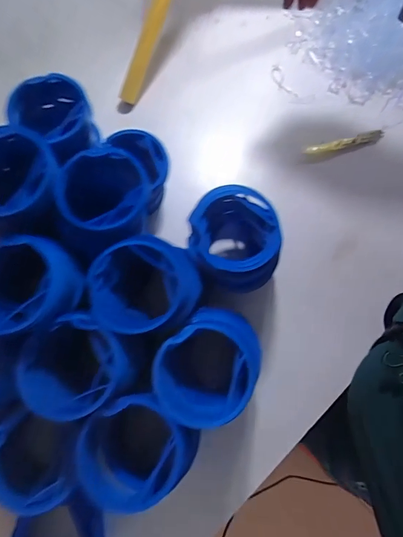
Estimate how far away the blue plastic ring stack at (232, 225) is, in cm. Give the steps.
Opposite edges: (235, 184), (235, 290)
Real size across the view ≈ 13.1 cm
Size in pixels = 290 − 184 = 106 px
Focal length ≈ 360 px
Depth = focal length × real size / size in pixels = 360 × 13.1 / 106 = 44.5 cm
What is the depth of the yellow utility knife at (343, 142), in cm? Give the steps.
Opposite edges: (303, 153), (383, 134)
Real size across the view ≈ 12.4 cm
Size in pixels = √((383 − 303)² + (153 − 134)²) = 82 px
Depth = focal length × real size / size in pixels = 360 × 12.4 / 82 = 54.4 cm
